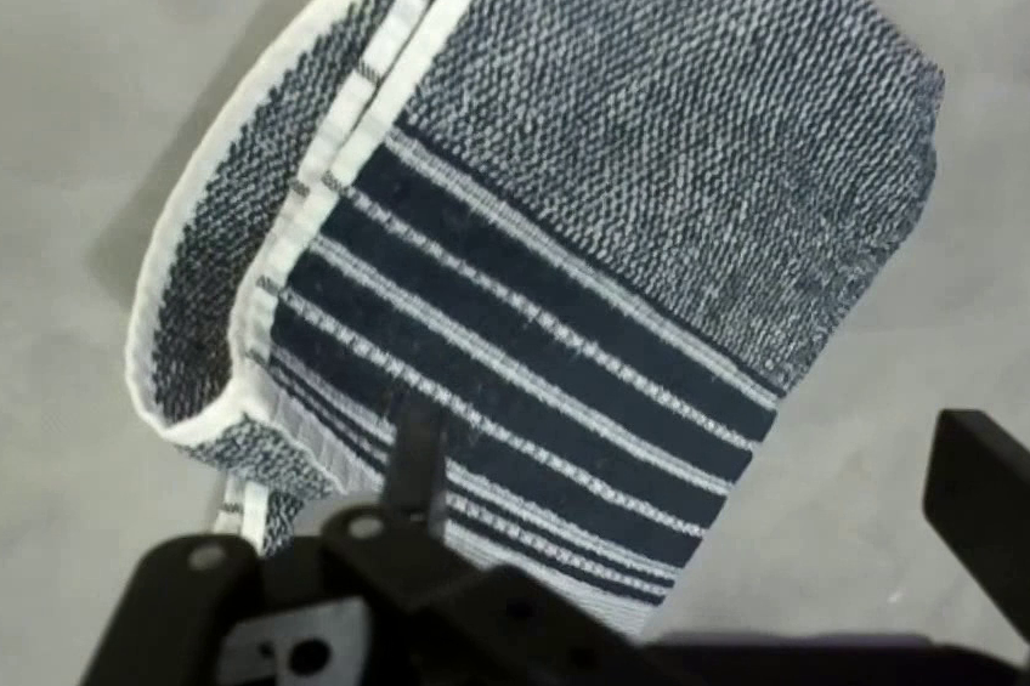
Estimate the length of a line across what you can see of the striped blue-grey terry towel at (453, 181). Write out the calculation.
Physical span ≈ 20.5 cm
Edge pixels: (263, 54), (780, 399)
Span in the image = √((780 - 263)² + (399 - 54)²) = 622 px
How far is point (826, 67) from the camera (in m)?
0.262
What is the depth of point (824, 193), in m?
0.283
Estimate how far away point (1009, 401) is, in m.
0.436
